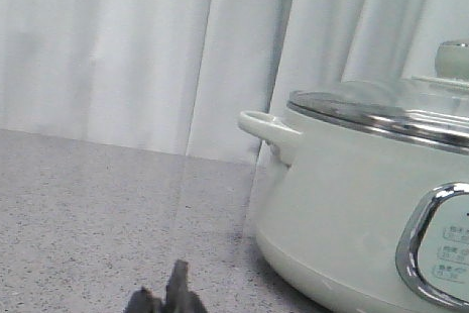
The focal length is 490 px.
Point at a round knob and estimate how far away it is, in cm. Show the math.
Pixel: (462, 60)
Opposite edges: (463, 40), (463, 80)
Span in pixels = 80 - 40 = 40 px
Actual span ≈ 2.7 cm
Distance from the camera = focal length * actual span / span in pixels = 490 * 2.7 / 40 = 33.1 cm
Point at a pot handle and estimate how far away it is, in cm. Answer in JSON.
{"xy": [264, 125], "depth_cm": 34.5}
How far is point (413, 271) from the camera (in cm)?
28.4
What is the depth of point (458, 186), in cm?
26.8
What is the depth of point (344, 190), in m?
0.306
